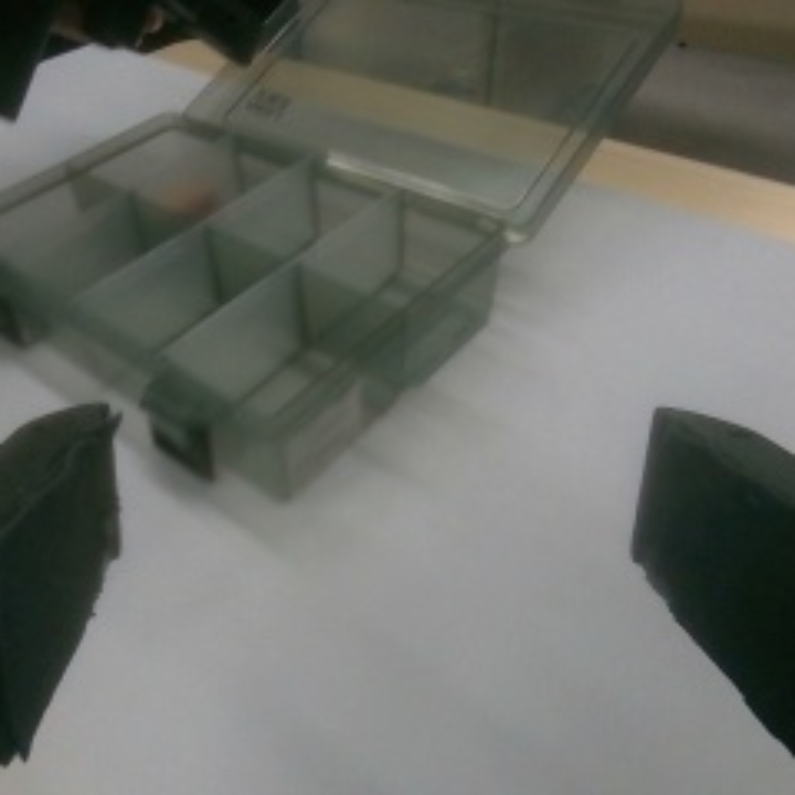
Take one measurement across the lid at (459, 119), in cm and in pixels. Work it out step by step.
True size ~ 19.0 cm
Opposite edges: (200, 119), (611, 119)
Size in pixels = 611 - 200 = 411 px
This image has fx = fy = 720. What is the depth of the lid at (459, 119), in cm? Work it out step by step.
Distance = focal length * true size / size in pixels = 720 * 19.0 / 411 = 33.3 cm
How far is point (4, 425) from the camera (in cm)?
26.7
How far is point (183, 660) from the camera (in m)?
0.196
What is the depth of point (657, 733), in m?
0.175
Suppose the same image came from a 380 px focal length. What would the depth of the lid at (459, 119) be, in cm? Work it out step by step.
Distance = focal length * true size / size in pixels = 380 * 19.0 / 411 = 17.6 cm
